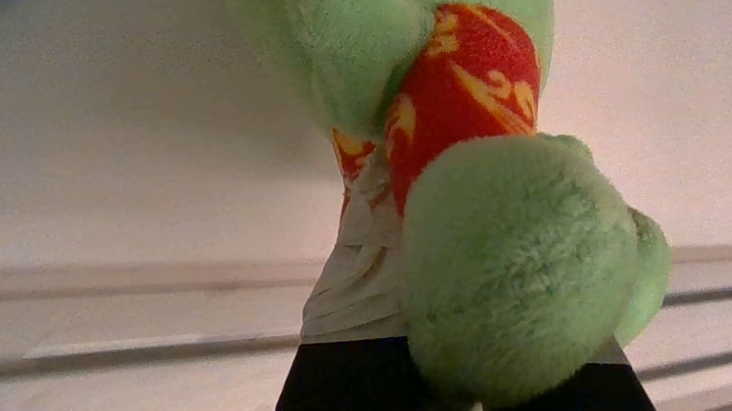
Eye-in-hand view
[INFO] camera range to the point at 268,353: 233 millimeters.
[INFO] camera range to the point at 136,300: 212 millimeters.
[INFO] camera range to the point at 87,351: 206 millimeters.
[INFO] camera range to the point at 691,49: 353 millimeters.
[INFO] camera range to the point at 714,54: 363 millimeters.
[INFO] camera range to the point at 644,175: 326 millimeters.
